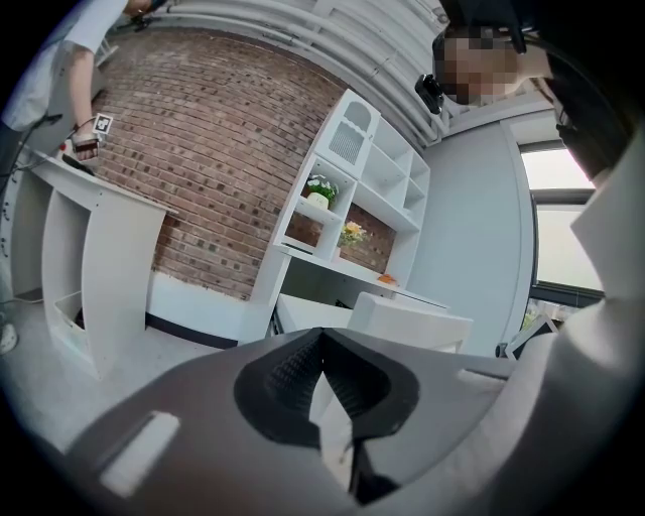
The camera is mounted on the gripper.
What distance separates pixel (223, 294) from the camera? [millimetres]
832 millimetres

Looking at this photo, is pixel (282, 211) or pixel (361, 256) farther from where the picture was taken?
pixel (361, 256)

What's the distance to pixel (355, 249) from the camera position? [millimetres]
1234 millimetres

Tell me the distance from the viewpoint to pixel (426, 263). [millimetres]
1269 millimetres

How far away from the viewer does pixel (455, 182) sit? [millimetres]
1188 millimetres

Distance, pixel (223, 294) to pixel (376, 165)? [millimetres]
1400 millimetres

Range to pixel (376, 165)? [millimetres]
1031 millimetres

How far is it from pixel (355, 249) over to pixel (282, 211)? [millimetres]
681 millimetres

